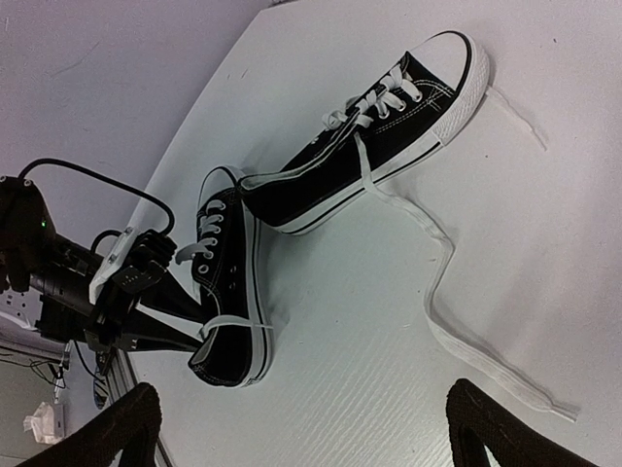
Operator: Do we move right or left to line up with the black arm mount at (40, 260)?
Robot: left
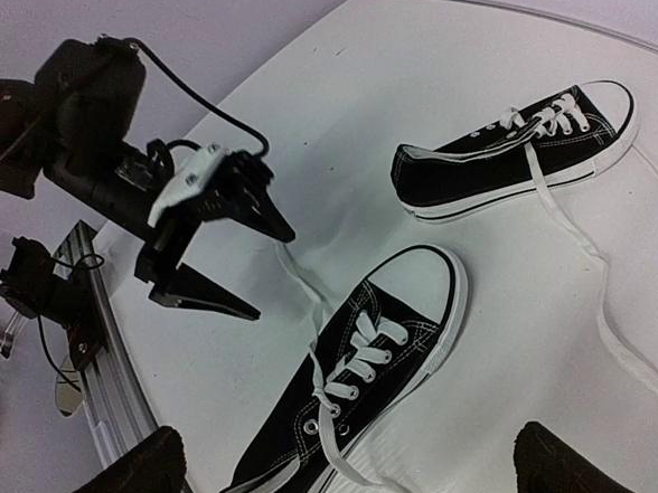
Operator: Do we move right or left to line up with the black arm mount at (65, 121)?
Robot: left
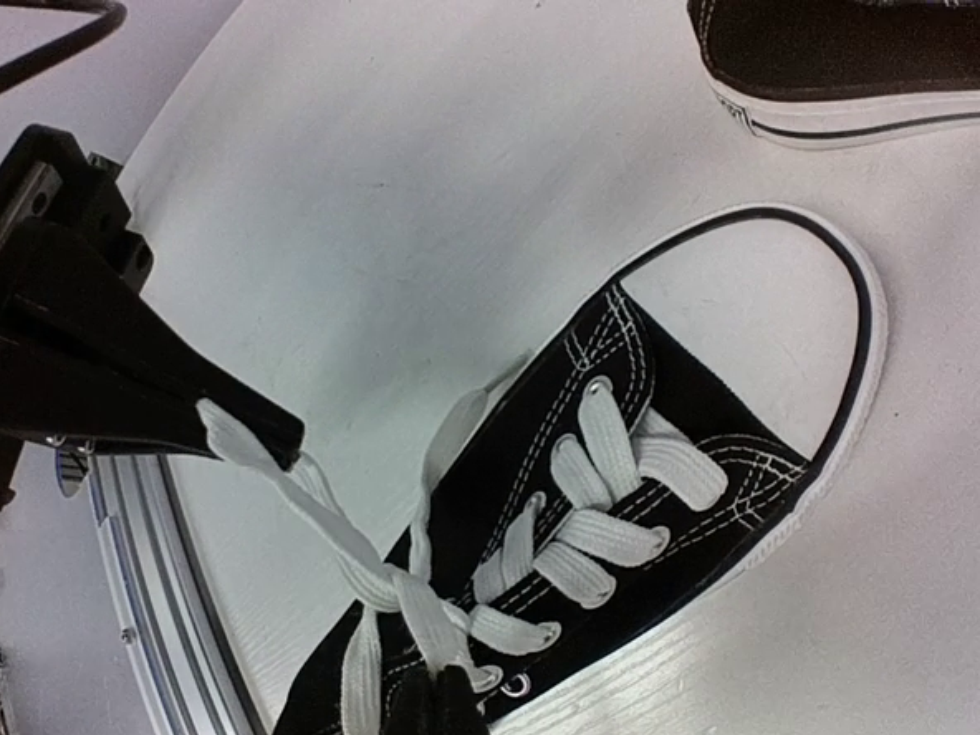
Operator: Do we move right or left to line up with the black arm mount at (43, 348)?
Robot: left
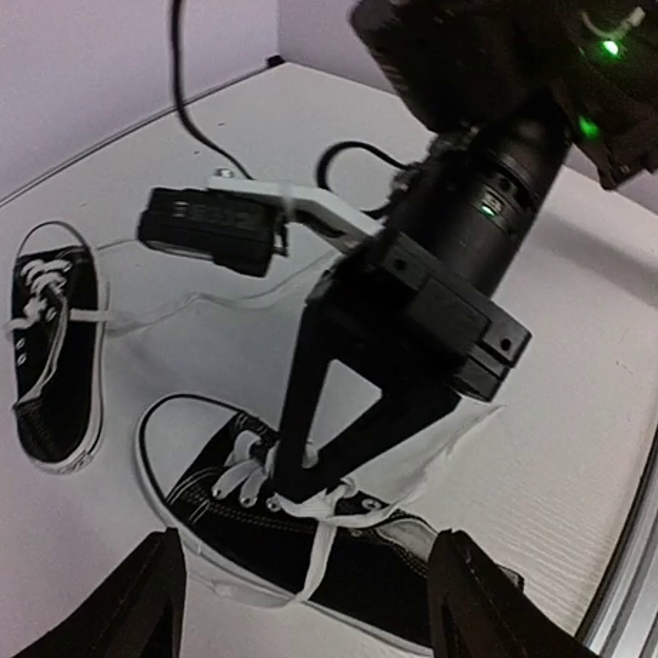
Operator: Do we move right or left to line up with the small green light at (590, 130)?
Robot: right
